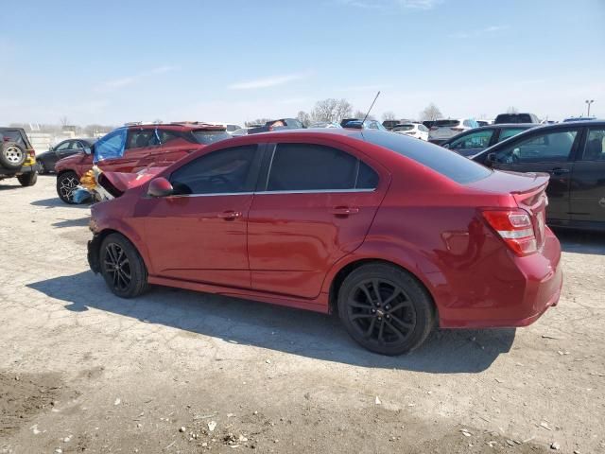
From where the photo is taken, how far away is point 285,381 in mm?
3365

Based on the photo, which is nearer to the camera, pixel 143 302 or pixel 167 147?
pixel 143 302

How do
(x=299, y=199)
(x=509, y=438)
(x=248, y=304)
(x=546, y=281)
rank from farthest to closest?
1. (x=248, y=304)
2. (x=299, y=199)
3. (x=546, y=281)
4. (x=509, y=438)

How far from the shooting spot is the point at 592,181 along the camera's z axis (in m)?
6.21

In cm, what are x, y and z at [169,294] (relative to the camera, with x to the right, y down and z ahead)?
(-144, 73, 523)

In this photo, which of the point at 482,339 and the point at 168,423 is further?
the point at 482,339

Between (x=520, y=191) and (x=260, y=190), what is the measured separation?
6.52 ft

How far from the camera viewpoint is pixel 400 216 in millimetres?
3387

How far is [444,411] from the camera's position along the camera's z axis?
2.94 metres

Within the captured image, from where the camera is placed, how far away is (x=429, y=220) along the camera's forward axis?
3.29 m

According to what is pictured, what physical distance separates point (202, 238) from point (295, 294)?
1030 mm

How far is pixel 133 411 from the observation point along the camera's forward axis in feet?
10.1

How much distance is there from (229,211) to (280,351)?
1.24 meters

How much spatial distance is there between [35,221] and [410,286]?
881cm

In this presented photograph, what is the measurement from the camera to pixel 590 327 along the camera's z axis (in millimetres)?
3971

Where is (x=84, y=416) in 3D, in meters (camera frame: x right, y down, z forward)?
(-1.38, 1.20, 3.06)

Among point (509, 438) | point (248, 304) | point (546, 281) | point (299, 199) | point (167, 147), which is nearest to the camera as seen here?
point (509, 438)

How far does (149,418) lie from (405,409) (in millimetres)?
1578

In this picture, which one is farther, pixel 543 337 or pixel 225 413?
pixel 543 337

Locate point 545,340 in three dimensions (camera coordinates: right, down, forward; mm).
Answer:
(1904, 891, 3789)

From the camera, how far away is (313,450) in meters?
2.64

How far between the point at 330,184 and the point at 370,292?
2.86 ft

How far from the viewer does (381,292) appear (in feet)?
11.7
